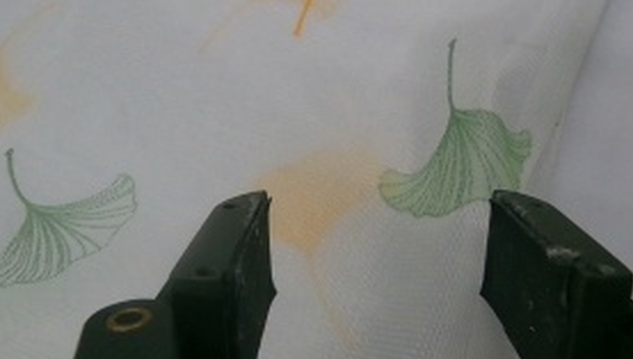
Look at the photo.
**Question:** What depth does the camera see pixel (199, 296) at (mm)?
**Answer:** 70 millimetres

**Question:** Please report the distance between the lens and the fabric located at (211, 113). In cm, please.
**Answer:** 17.3 centimetres

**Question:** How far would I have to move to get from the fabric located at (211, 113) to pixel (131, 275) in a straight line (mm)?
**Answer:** 59 millimetres

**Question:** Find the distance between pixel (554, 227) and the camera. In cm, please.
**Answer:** 8.2 centimetres

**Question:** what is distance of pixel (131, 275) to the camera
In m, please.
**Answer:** 0.151 metres

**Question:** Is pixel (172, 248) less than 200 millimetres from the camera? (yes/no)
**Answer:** yes

